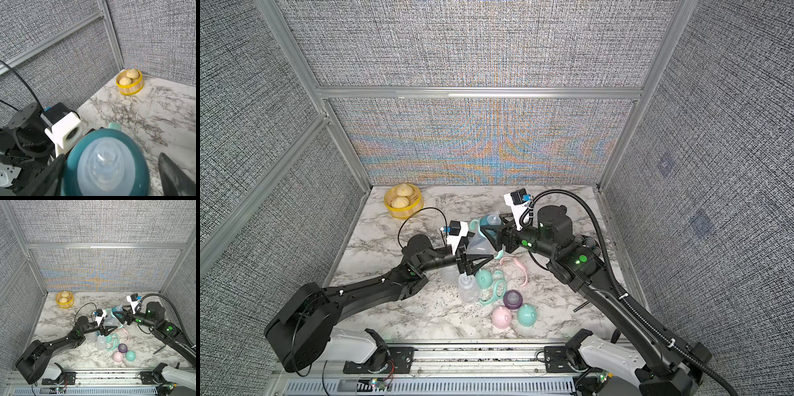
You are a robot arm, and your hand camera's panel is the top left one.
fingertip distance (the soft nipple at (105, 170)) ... 2.0cm
